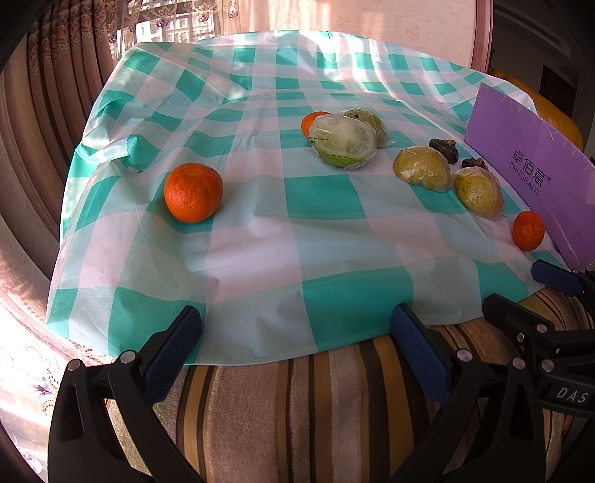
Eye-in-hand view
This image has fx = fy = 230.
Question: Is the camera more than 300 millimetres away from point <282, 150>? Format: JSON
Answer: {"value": false}

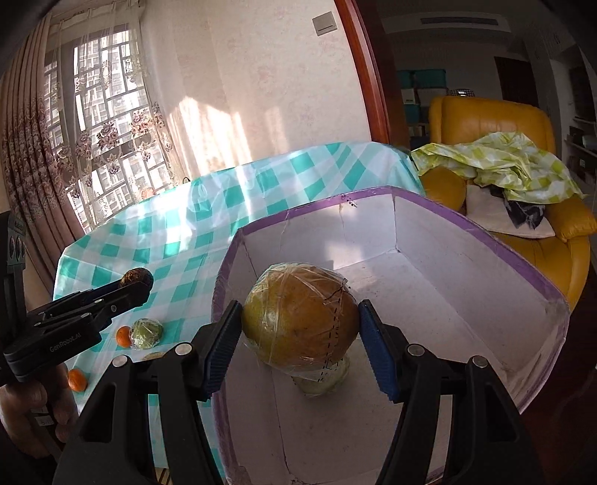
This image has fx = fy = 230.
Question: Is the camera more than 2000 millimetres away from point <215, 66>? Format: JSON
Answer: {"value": false}

